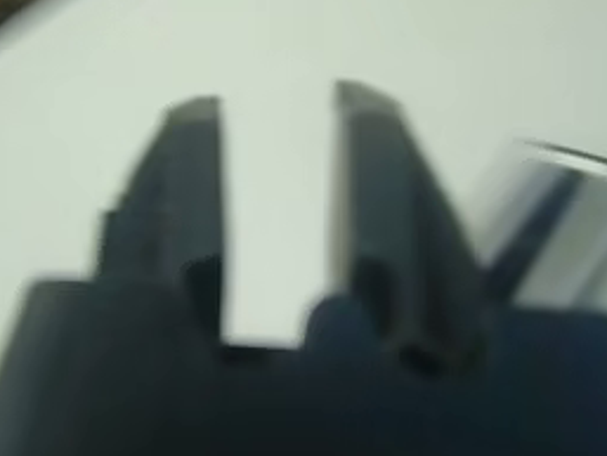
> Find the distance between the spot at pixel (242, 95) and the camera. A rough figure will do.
18 inches
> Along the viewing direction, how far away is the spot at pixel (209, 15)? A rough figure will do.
22 inches
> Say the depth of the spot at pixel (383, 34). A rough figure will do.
18 inches
